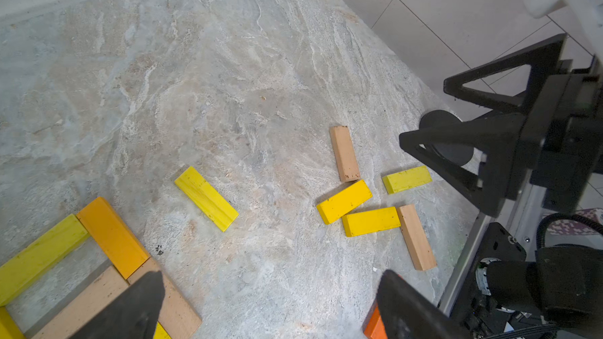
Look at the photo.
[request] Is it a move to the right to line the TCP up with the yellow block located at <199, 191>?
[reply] no
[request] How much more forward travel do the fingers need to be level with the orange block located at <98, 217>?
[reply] ~5.2 in
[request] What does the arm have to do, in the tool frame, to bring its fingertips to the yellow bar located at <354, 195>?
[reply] 5.1 in to the right, 5.0 in down, 8.6 in forward
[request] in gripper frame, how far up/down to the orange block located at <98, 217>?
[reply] 3.5 in down
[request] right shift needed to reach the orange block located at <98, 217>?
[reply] no
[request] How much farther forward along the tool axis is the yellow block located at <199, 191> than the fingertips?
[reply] ~6.8 in
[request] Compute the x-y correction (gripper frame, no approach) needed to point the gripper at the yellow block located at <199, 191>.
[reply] 3.5 in to the left, 3.5 in down
